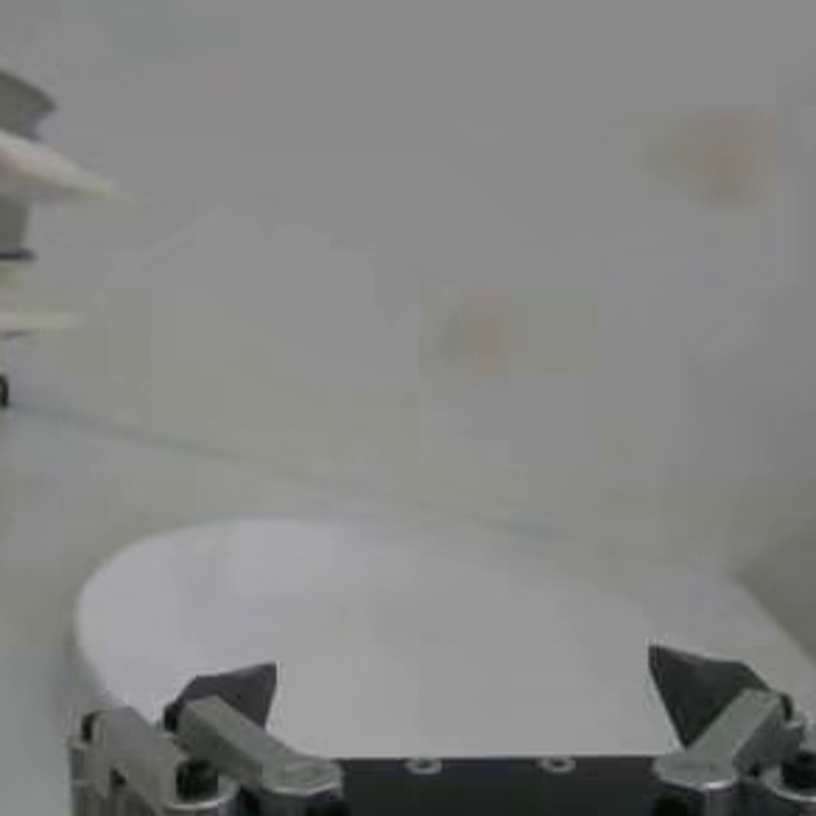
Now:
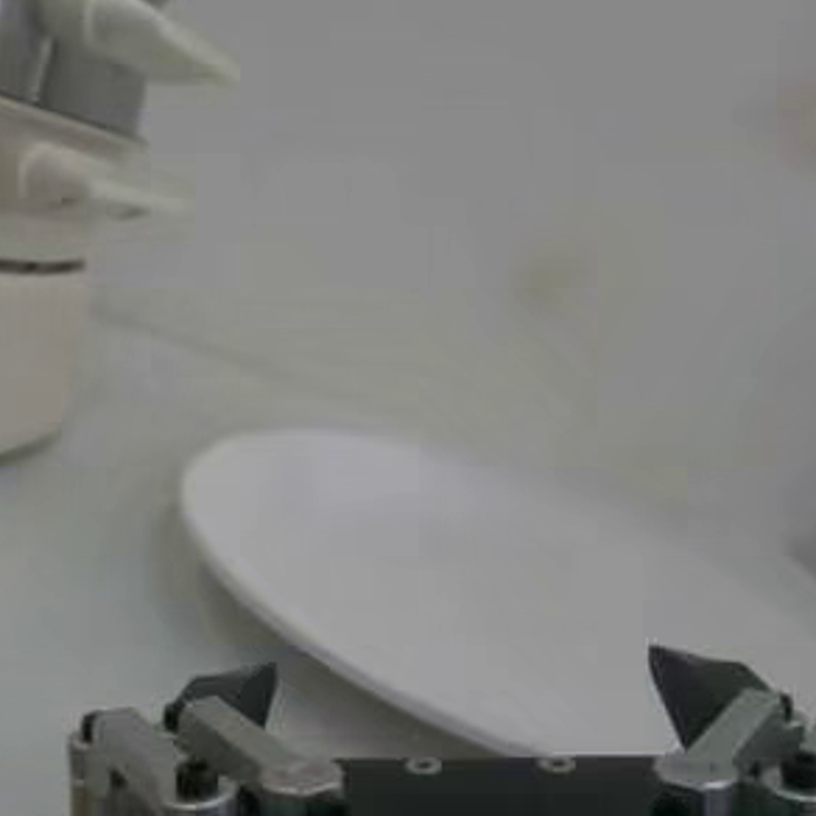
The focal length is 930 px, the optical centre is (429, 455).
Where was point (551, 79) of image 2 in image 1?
[453, 143]
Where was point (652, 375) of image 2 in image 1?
[581, 421]
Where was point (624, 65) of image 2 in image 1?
[522, 124]
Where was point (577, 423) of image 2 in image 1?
[512, 474]
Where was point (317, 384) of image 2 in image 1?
[252, 458]
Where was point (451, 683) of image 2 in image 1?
hidden
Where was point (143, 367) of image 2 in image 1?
[72, 460]
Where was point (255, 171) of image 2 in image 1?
[172, 255]
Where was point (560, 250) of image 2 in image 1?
[478, 306]
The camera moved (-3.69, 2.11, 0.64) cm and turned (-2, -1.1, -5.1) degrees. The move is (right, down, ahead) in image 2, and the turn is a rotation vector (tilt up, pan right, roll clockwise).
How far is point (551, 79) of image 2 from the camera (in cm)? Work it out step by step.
In image 1: (453, 143)
Lens distortion: small
Corrected for the turn = (453, 143) rotated by (2, 1.1, 5.1) degrees = (501, 110)
Disparity in x = 501 - 551 = -50 px
Pixels from centre = 501 - 429 = 72 px
Depth = (focal length · move right - pixels from centre · move ahead) / disparity = (930 · (-3.69) - 72 · 0.64) / (-50) = (-3431.7 - 46.08) / (-50) = -3477.78 / (-50) = 69.6 cm
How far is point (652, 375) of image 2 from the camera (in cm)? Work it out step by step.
In image 1: (581, 421)
Lens distortion: small
Corrected for the turn = (581, 421) rotated by (2, 1.1, 5.1) degrees = (604, 403)
Disparity in x = 604 - 652 = -48 px
Pixels from centre = 604 - 429 = 175 px
Depth = (focal length · move right - pixels from centre · move ahead) / disparity = (930 · (-3.69) - 175 · 0.64) / (-48) = (-3431.7 - 112) / (-48) = -3543.7 / (-48) = 73.8 cm
